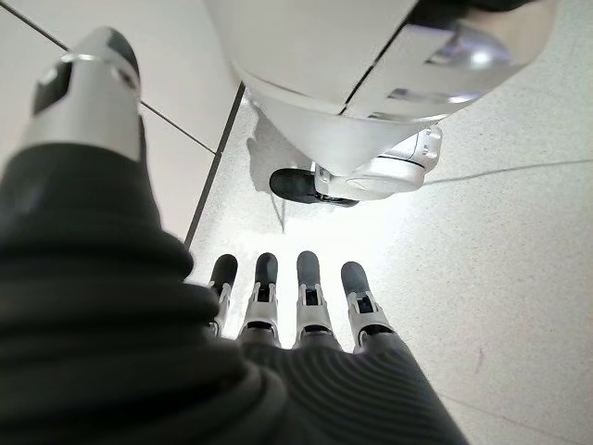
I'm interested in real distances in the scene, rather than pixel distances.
Pixel [476, 224] and pixel [62, 30] sit about 675 mm from each other.
Pixel [126, 25] and pixel [324, 225] sit about 437 mm from each other.
Pixel [262, 145] and pixel [216, 235] sit about 202 mm from each other.
Weighing pixel [476, 224] against pixel [62, 30] for camera distance, the nearer is pixel [62, 30].
The estimated depth of pixel [126, 25] from the camera is 208 mm.
